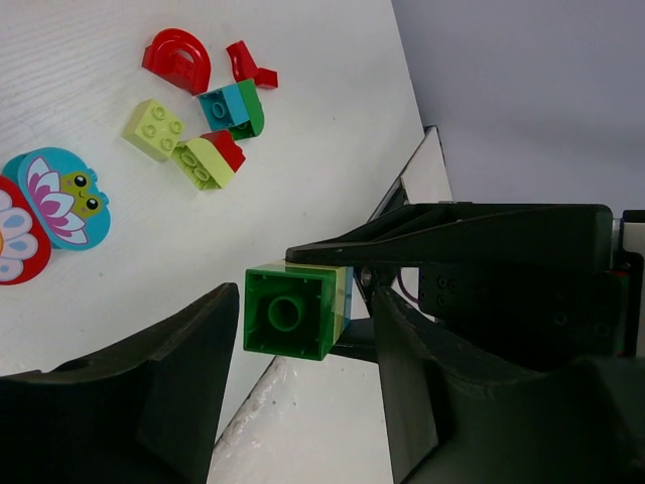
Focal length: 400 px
Prompt: Is the red arch at (164,59) within a radius of 56 centimetres around the gripper fingertips? Return a boolean.
Response: true

